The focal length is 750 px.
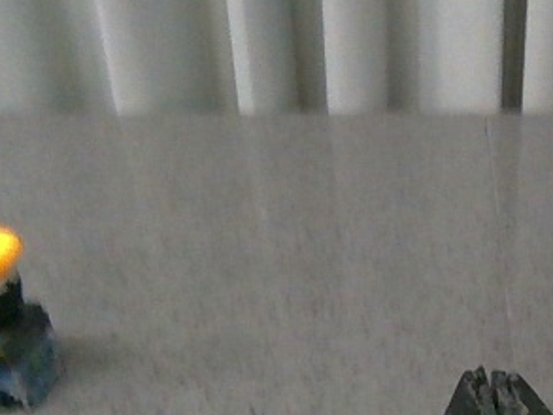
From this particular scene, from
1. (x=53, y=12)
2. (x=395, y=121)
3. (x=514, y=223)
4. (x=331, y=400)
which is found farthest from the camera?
(x=53, y=12)

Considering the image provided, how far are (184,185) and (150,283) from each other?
13.1 cm

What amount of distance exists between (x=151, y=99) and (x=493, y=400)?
67.8 cm

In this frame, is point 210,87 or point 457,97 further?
point 210,87

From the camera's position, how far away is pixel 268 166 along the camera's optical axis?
58.5 centimetres

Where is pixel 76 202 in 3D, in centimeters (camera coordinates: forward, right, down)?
(55.6, -13.7, -0.3)

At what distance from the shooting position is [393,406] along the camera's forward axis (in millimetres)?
335

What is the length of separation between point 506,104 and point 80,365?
1.512 ft

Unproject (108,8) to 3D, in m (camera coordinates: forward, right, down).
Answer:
(0.690, -0.143, -0.173)

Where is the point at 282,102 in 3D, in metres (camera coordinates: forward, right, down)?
(0.727, 0.007, -0.099)

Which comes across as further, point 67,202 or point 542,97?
point 542,97

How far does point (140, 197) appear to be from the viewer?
556mm

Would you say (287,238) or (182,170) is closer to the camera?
(287,238)

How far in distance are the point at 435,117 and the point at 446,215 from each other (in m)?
0.177

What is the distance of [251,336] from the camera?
15.52 inches

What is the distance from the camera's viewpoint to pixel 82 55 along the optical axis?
0.765 meters

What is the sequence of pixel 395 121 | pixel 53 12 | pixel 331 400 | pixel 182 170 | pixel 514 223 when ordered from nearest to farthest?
pixel 331 400 < pixel 514 223 < pixel 182 170 < pixel 395 121 < pixel 53 12

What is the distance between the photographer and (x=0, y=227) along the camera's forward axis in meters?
0.532

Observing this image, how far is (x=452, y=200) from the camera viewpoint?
0.509 metres

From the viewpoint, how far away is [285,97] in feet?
2.387

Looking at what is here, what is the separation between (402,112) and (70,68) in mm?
326

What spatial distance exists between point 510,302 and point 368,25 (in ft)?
1.163

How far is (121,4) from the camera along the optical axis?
69.1 cm
